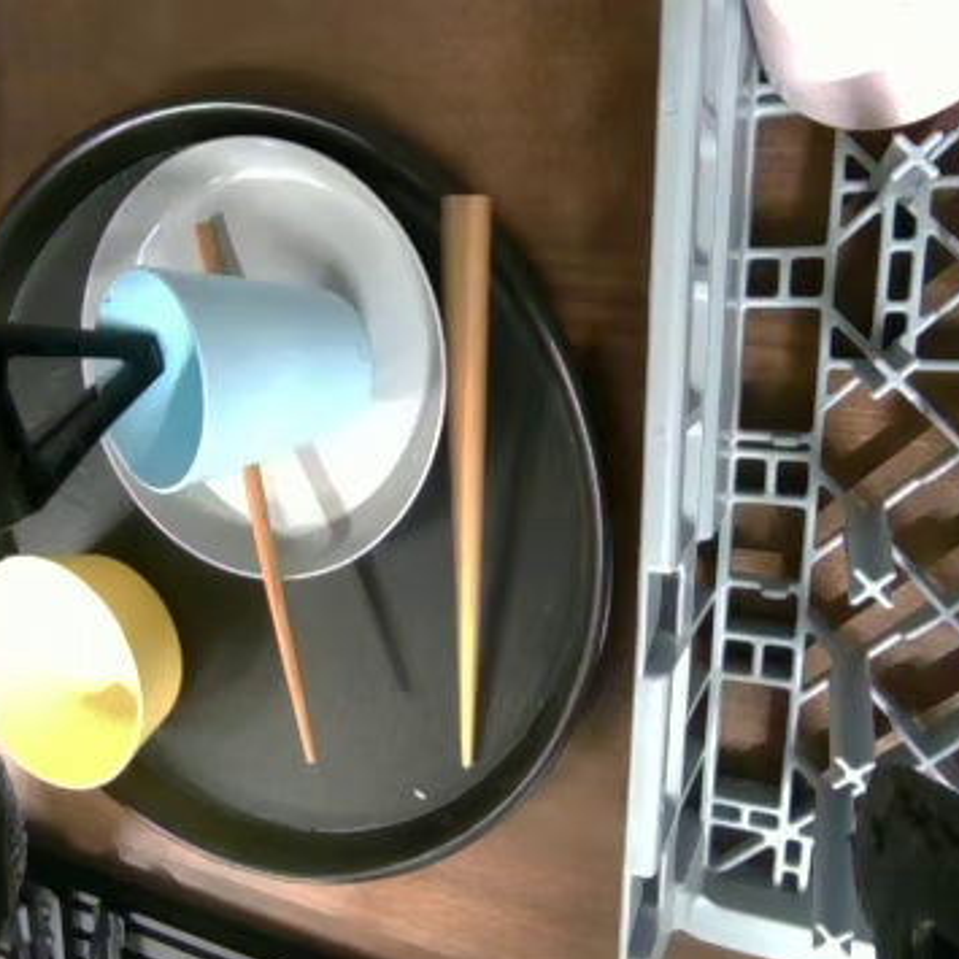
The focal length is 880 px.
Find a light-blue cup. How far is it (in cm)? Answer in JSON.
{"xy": [263, 387], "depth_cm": 31.4}
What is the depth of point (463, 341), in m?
0.336
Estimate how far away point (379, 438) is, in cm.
37.6
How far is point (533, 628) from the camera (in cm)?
36.6
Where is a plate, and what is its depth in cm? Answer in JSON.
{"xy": [317, 239], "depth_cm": 36.9}
